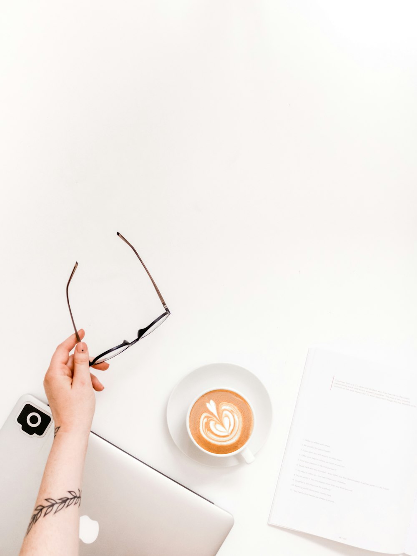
distance from camera to the coffee cup at column 221, row 423 ... 0.730 metres
how much farther the spot at pixel column 133, row 49 is than the white ceramic cup at column 242, row 449 ... 0.125 metres
the white saucer observed depth ... 0.769 metres
